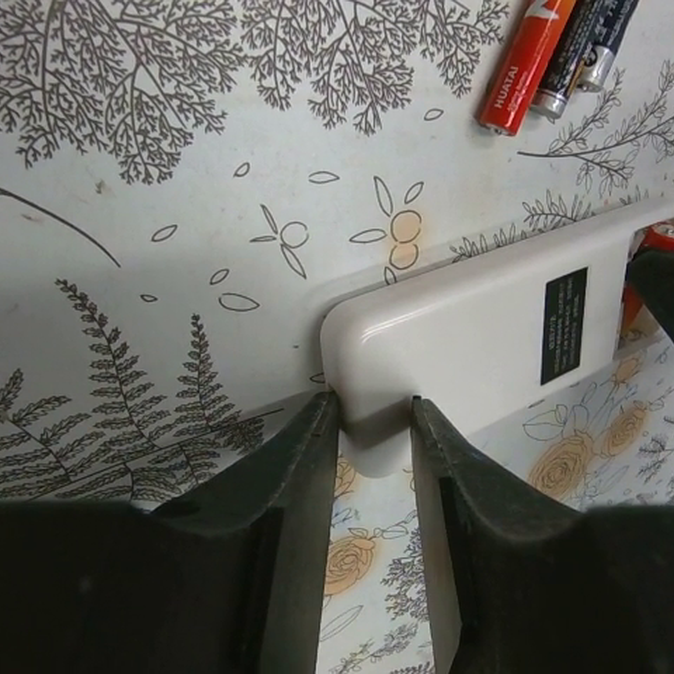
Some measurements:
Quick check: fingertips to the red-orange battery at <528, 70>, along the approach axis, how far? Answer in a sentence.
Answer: In the gripper's forward direction, the gap from the tips to the red-orange battery at <528, 70> measures 2.2 in.
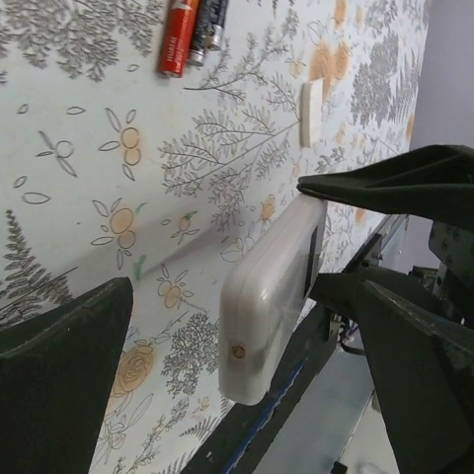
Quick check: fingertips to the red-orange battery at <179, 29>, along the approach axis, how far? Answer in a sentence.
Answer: In the gripper's forward direction, the gap from the tips to the red-orange battery at <179, 29> measures 3.7 in.
